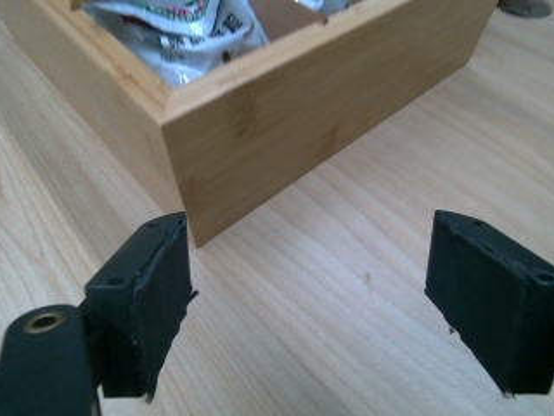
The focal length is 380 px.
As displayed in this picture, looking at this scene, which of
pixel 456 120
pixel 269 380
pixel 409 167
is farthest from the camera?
pixel 456 120

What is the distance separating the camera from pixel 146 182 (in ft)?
0.57

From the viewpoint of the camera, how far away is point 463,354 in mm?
147

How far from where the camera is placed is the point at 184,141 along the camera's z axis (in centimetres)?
12.2

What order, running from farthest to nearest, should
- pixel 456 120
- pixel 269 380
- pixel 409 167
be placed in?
pixel 456 120 → pixel 409 167 → pixel 269 380

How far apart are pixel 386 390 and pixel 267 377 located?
45mm

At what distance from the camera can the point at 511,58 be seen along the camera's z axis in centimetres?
26.8

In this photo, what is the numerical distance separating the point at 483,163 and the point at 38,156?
0.794ft

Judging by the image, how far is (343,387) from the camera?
139 millimetres

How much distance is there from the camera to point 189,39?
0.16 m

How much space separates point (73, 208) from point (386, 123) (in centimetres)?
17.6

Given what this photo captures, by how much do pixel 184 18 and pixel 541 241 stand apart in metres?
0.19

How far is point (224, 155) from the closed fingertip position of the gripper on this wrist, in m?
0.05

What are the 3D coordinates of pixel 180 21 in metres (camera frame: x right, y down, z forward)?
(-0.041, -0.079, 0.159)

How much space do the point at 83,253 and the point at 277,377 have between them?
0.10 m

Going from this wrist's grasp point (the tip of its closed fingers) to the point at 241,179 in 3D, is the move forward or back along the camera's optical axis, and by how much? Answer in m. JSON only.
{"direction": "forward", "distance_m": 0.048}

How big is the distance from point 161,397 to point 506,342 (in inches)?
4.57

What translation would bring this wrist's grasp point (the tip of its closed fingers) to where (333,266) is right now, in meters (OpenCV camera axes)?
(0.016, 0.017, 0.055)

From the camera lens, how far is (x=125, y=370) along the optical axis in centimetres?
6.5

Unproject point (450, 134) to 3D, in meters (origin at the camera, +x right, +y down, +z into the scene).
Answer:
(0.102, -0.043, 0.219)

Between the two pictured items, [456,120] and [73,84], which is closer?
[73,84]

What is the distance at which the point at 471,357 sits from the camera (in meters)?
0.15

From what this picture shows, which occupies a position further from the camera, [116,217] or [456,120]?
[456,120]

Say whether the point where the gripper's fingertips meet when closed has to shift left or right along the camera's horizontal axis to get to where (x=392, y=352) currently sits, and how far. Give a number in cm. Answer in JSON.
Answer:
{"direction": "right", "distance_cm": 3.6}

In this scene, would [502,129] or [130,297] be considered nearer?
[130,297]

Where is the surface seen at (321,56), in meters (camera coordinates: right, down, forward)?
(0.017, -0.058, 0.144)

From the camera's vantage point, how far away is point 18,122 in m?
0.21
